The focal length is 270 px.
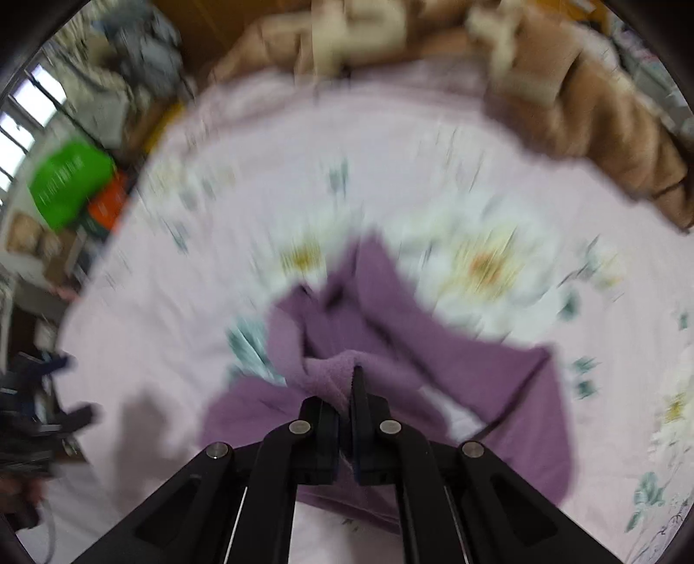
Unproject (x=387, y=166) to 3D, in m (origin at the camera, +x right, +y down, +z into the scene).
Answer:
(0.060, -0.189, 0.333)

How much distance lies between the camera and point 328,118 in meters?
0.388

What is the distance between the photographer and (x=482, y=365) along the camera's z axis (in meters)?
0.195

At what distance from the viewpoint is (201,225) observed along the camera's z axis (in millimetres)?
397

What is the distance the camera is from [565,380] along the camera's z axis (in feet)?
0.645

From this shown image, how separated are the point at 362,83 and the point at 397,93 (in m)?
0.071

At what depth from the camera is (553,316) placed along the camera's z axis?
22.1 centimetres

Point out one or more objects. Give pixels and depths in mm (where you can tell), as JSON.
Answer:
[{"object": "sweater", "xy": [477, 372], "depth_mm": 194}, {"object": "green bag", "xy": [70, 182]}]

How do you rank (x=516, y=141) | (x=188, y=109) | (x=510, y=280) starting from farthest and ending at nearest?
(x=188, y=109)
(x=516, y=141)
(x=510, y=280)

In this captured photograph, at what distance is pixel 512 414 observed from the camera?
18.0 centimetres

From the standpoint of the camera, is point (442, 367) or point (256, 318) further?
point (256, 318)

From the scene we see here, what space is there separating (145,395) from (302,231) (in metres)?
0.347

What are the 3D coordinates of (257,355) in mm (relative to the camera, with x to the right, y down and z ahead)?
(-100, 59, 294)

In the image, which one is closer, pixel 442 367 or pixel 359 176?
pixel 442 367

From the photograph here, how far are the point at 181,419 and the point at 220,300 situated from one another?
0.569 feet

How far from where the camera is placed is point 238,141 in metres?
0.473

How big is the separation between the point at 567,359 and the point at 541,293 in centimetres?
7.9

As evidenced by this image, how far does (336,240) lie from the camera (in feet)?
1.040
